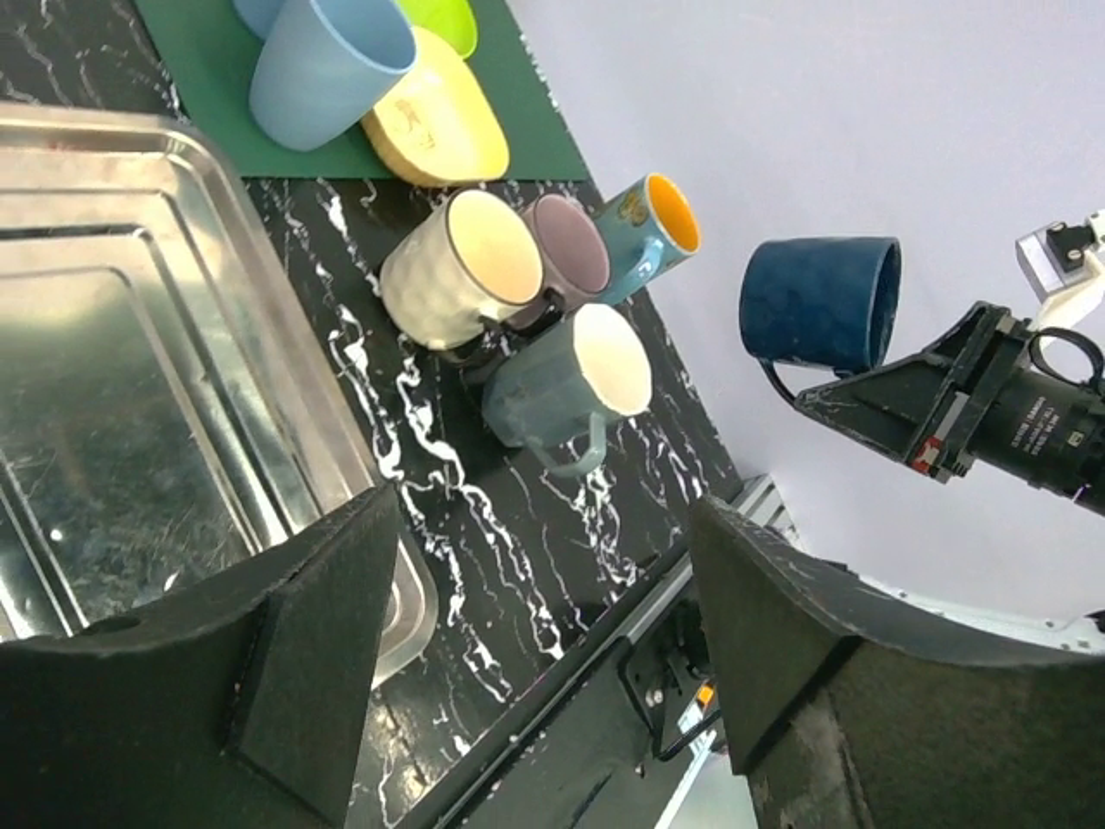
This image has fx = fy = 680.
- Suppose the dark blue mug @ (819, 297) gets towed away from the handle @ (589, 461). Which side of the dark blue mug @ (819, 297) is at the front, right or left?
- right
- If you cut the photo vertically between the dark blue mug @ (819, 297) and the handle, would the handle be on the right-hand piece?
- no
